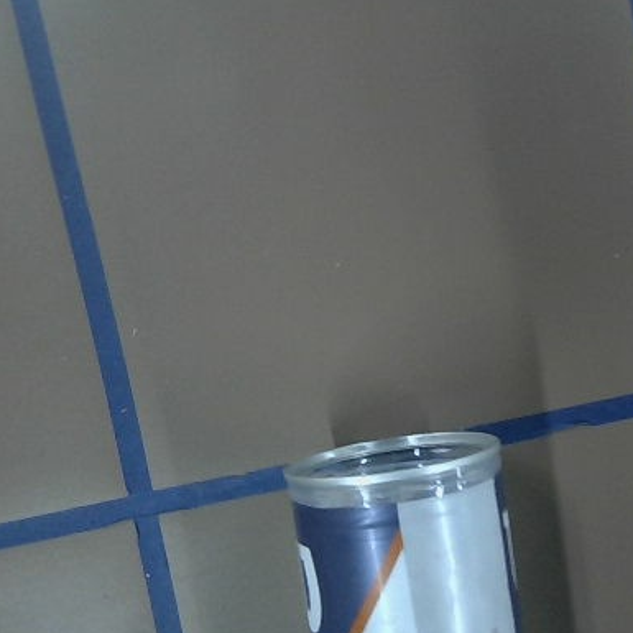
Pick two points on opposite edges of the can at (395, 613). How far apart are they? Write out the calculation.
Physical span ≈ 7.0 cm
Endpoints: (309, 624), (516, 598)
Span in the image = √((516 − 309)² + (624 − 598)²) = 209 px
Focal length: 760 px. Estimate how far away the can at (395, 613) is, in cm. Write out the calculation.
Distance = focal length × physical span / span in the image = 760 × 7.0 / 209 = 25.5 cm
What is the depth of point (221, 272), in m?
0.30
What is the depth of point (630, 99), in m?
0.31
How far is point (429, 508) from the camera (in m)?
0.24
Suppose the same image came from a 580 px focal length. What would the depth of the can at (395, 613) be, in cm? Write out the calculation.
Distance = focal length × physical span / span in the image = 580 × 7.0 / 209 = 19.4 cm
